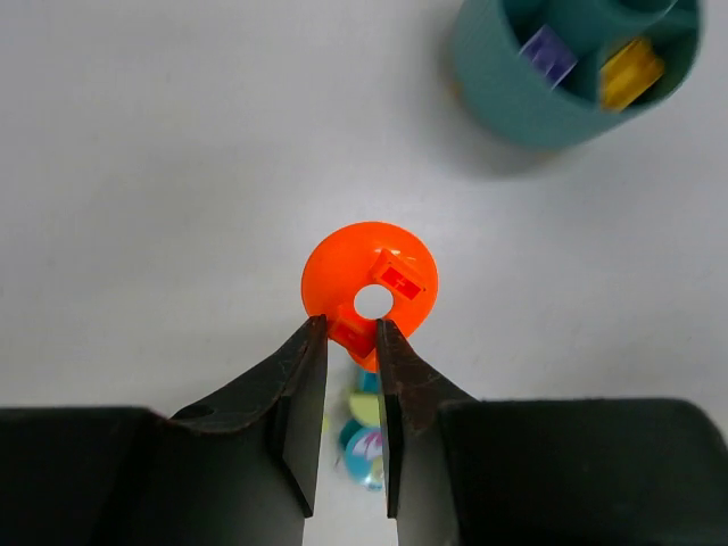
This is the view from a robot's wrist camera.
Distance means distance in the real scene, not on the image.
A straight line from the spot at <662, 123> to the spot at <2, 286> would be 20.7 inches long.
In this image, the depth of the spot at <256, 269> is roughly 12.4 inches.
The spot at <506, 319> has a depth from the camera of 13.8 inches.
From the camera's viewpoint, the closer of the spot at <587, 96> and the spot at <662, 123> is the spot at <587, 96>.
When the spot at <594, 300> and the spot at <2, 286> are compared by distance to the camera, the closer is the spot at <2, 286>.
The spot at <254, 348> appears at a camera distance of 12.2 inches.
